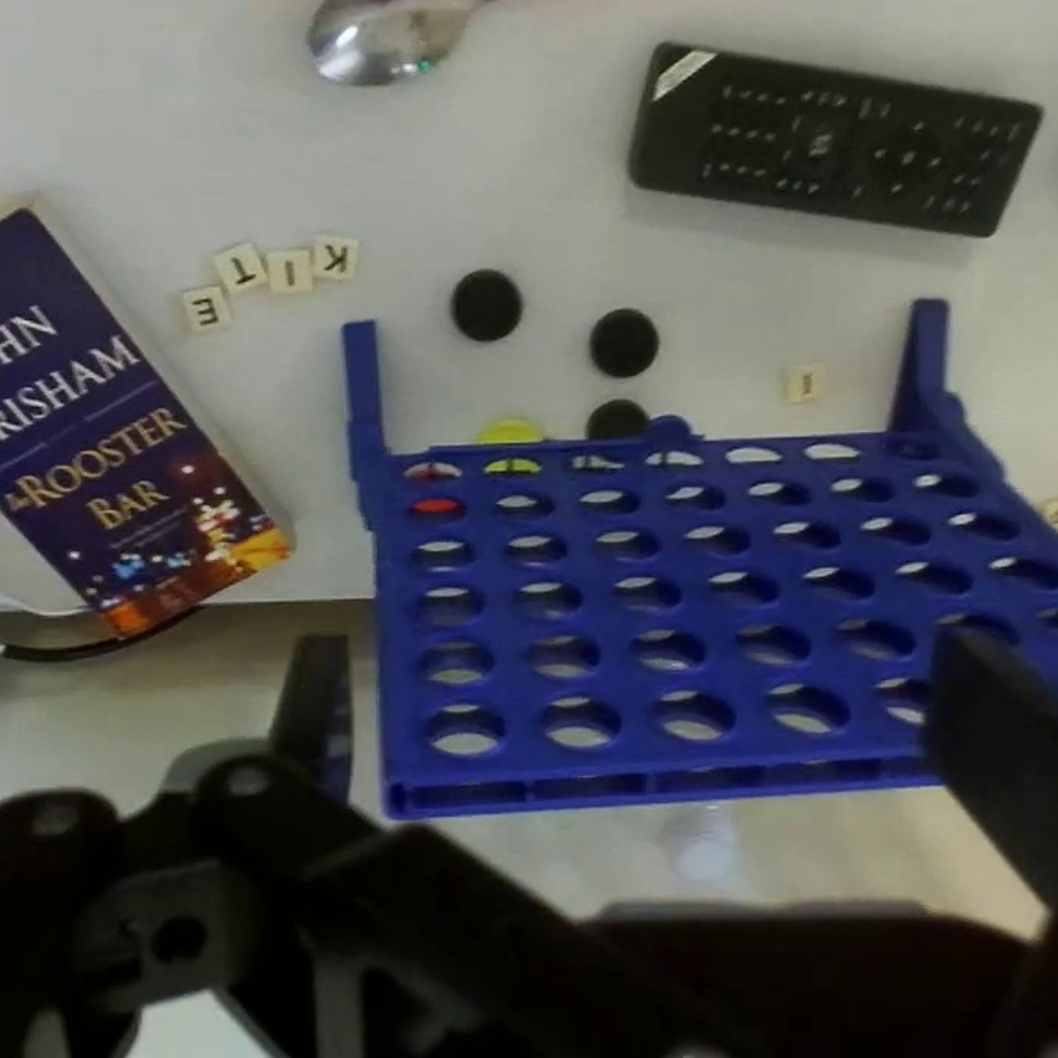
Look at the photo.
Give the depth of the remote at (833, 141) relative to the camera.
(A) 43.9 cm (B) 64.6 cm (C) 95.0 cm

A

